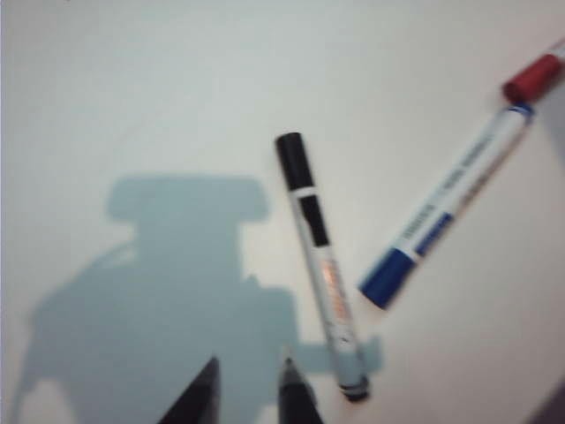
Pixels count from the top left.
Query: Grasp planning: width of the blue marker located at x=473, y=170?
Result: approximately 0.7 in
Query: Estimate the physical length of the blue marker located at x=473, y=170 from the picture.
Result: approximately 5.7 in
